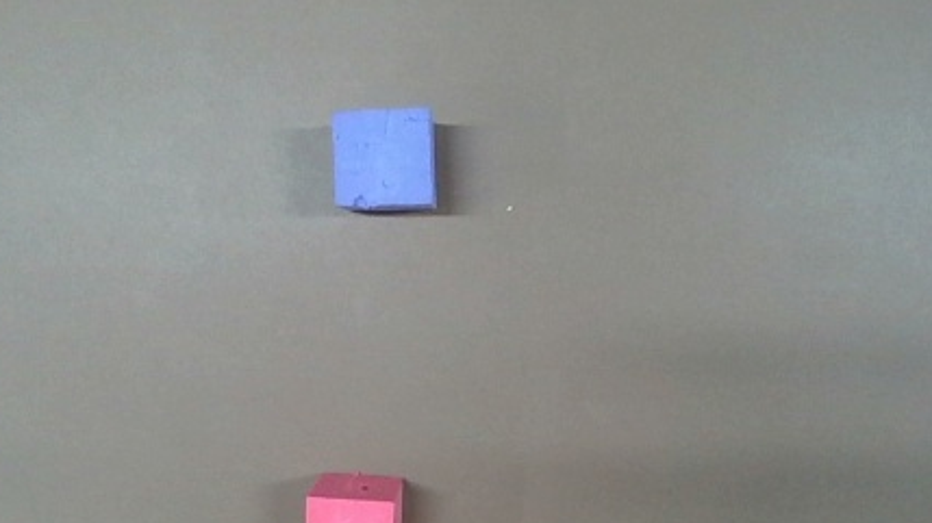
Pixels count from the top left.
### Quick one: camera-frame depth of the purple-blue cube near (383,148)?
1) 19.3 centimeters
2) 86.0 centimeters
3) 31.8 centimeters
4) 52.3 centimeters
4) 52.3 centimeters

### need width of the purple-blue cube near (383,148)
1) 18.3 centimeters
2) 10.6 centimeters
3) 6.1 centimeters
3) 6.1 centimeters

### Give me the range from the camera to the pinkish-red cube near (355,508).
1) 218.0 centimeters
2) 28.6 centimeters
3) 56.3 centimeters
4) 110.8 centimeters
3) 56.3 centimeters

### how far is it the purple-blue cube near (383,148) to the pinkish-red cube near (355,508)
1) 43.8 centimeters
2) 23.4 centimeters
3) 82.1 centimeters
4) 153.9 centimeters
2) 23.4 centimeters

